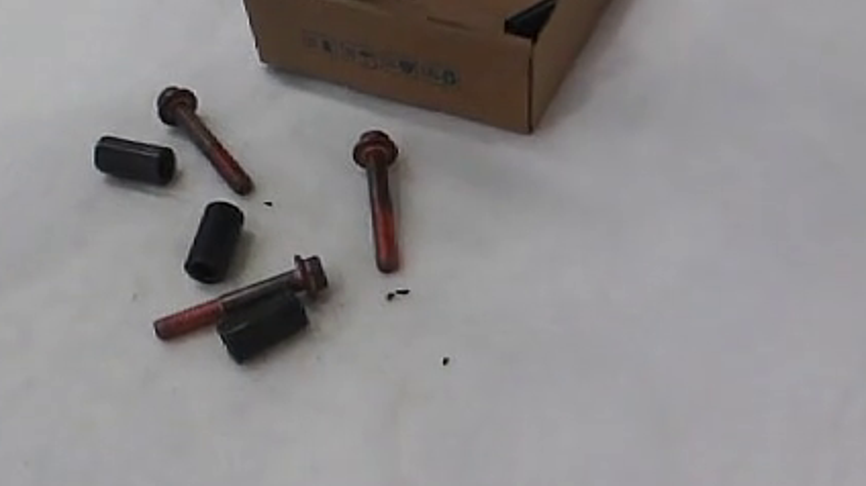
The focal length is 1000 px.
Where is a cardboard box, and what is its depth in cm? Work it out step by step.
Pixel: (333, 17)
Opposite edges: (248, 13), (599, 13)
Size in the image = 599 − 248 = 351 px
True size ≈ 16.7 cm
Distance = focal length × true size ÷ size in the image = 1000 × 16.7 ÷ 351 = 47.6 cm
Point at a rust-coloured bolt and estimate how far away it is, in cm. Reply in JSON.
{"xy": [178, 107], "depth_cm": 47.3}
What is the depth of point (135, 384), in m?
0.397
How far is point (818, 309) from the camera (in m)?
0.382
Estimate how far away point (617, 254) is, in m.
0.408
